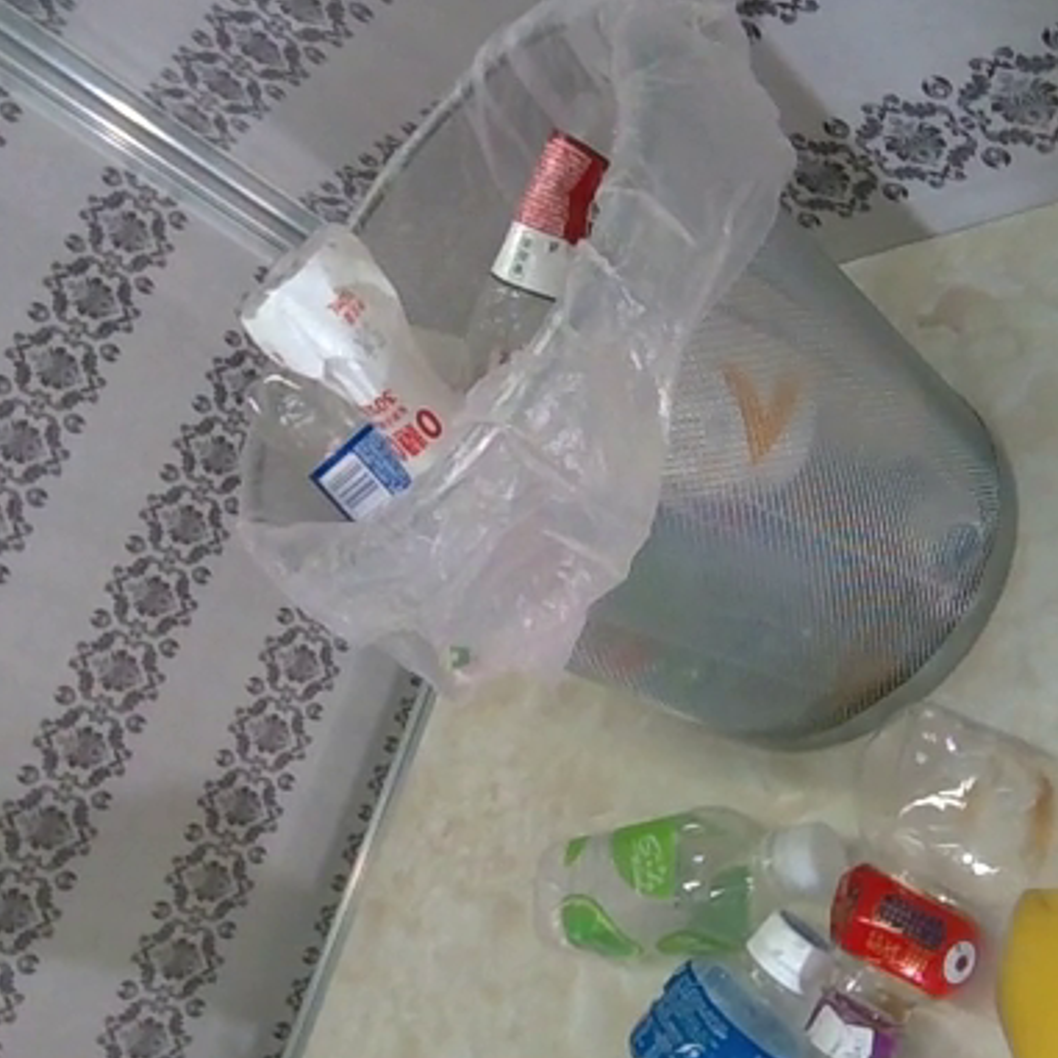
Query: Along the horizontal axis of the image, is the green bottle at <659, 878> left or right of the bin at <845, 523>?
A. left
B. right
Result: A
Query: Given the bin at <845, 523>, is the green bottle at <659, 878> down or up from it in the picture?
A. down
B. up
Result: A
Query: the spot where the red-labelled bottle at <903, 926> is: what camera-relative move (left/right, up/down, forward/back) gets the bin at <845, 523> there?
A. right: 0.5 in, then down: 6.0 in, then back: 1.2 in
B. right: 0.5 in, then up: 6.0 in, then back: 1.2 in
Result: A
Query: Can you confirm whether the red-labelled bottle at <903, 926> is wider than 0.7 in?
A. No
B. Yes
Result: B
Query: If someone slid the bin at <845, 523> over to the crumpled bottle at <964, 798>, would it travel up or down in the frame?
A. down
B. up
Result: A
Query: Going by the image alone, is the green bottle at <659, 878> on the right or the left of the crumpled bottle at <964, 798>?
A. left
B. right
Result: A
